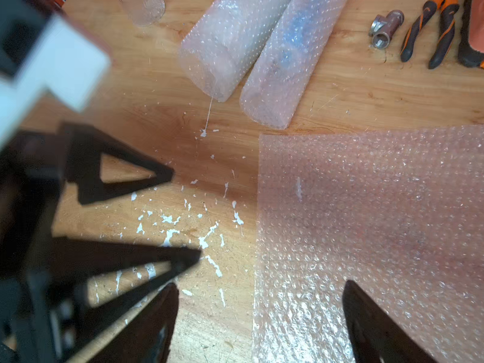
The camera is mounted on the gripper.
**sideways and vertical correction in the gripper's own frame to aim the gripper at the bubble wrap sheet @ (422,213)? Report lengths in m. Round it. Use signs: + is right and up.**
0.18, -0.05

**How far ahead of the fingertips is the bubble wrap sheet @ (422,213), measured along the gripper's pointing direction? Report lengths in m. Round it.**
0.13

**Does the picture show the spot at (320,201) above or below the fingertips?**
above

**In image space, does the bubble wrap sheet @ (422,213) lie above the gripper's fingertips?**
yes

